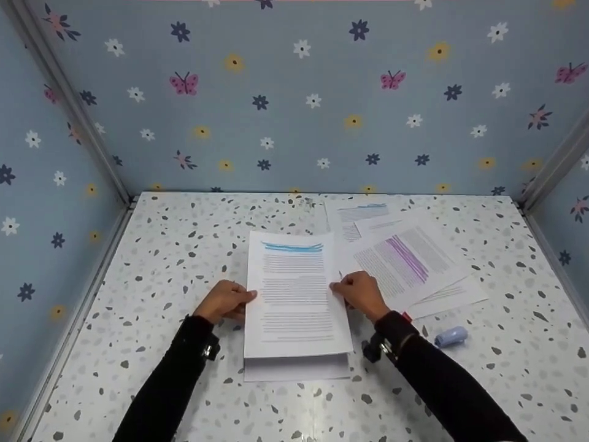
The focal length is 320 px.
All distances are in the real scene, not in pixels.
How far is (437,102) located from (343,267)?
0.443m

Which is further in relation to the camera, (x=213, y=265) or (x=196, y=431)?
(x=213, y=265)

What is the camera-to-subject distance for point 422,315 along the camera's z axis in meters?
0.724

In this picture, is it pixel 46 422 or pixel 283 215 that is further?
pixel 283 215

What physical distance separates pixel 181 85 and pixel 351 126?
1.353 feet

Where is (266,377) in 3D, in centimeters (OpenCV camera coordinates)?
(-5.6, 31.0, 63.4)

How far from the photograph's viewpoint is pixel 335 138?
83.1 centimetres

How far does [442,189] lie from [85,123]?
971mm

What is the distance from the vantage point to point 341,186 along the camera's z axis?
953 millimetres

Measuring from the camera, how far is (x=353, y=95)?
2.452 feet

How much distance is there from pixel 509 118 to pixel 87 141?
40.94 inches

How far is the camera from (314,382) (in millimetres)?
631

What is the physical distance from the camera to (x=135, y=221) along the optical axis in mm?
903

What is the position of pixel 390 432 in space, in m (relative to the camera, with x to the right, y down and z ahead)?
(0.171, 0.378, 0.576)

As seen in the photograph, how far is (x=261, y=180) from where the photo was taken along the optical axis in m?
0.937

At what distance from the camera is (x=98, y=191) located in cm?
87.6

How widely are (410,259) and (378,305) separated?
0.259 m

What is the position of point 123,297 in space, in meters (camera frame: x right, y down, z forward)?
(-0.401, 0.181, 0.748)

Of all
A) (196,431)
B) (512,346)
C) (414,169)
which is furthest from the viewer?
(414,169)

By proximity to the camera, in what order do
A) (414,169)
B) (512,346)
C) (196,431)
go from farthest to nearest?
1. (414,169)
2. (512,346)
3. (196,431)

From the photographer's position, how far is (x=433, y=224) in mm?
891

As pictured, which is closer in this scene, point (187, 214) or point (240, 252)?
point (240, 252)

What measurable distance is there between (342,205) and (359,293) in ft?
1.180
